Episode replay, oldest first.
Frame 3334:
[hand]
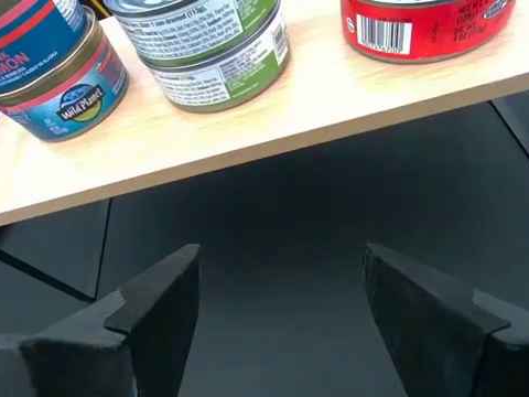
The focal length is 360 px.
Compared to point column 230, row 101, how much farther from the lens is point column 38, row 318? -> 13.9 centimetres
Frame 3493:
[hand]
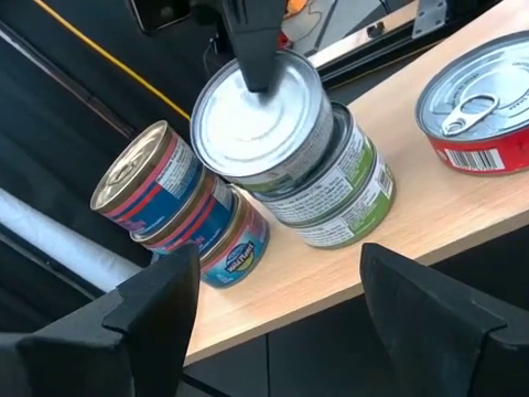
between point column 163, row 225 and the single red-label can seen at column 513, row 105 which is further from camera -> point column 163, row 225
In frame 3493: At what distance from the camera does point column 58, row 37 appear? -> 162.6 centimetres
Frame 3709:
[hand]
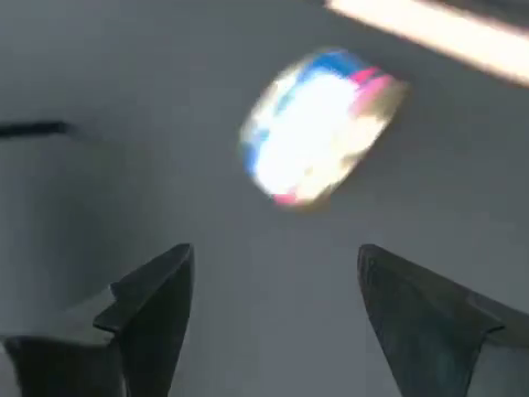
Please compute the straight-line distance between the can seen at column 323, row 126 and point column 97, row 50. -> 21.8 centimetres
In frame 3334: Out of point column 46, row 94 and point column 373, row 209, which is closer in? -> point column 46, row 94
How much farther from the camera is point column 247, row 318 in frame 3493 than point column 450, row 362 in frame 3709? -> 20.3 centimetres
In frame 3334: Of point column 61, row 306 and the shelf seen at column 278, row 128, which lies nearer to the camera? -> the shelf seen at column 278, row 128
